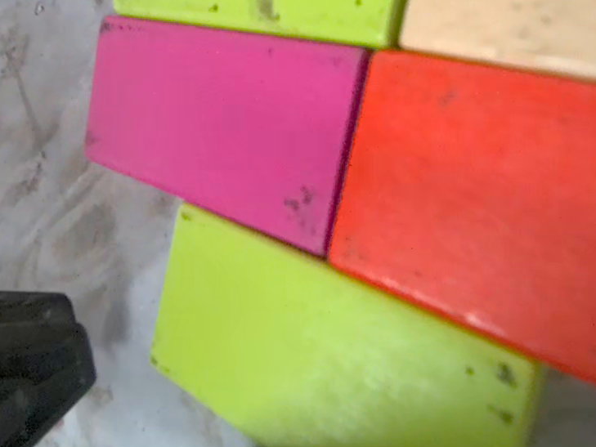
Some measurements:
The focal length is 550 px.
Depth check: which is nearer the camera, the spot at (402, 274) or the spot at (1, 96)?
Answer:
The spot at (402, 274).
Find the distance between the spot at (458, 416) and the camera. I need it in centimeters.
Answer:
7.1 centimeters.
Tell me how far into the scene the spot at (459, 399) sits, measured from the camera. I need it in centimeters.
Answer:
7.0 centimeters.
Between the spot at (436, 162) and the spot at (203, 255), what's closest to the camera?
Answer:
The spot at (436, 162).
What's the depth to the spot at (353, 212) in centimeters?
Answer:
7.6 centimeters.
